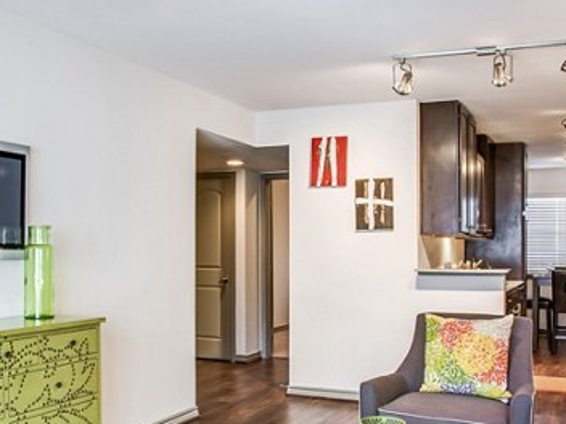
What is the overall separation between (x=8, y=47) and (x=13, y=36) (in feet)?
0.24

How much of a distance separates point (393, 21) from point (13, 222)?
2190 millimetres

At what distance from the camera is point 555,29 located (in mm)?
3804

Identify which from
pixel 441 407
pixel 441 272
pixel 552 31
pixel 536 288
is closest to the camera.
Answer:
pixel 441 407

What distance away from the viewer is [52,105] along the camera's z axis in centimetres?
373

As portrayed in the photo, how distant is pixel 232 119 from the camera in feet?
18.6

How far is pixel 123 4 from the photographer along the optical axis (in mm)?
3389

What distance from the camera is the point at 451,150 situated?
18.3 feet

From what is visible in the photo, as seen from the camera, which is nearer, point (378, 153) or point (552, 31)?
point (552, 31)

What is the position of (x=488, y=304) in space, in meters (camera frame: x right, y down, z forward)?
(1.57, 0.71, 5.27)

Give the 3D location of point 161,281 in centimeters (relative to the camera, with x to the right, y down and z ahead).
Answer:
(-83, 48, 465)

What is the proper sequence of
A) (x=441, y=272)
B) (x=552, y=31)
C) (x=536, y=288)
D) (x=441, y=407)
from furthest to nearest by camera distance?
(x=536, y=288), (x=441, y=272), (x=552, y=31), (x=441, y=407)

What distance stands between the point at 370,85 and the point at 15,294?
2.92 meters

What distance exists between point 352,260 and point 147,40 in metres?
2.58

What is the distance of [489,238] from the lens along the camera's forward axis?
817 cm

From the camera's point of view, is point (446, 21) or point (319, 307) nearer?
point (446, 21)

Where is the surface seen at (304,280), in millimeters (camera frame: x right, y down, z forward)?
(185, 586, 5869)

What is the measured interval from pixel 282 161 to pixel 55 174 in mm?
3372

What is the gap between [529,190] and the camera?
33.2ft

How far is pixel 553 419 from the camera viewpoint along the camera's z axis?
4911 mm

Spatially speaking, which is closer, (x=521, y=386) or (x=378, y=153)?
(x=521, y=386)

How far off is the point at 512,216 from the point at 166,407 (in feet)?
16.6

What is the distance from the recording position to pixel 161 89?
4.71 metres
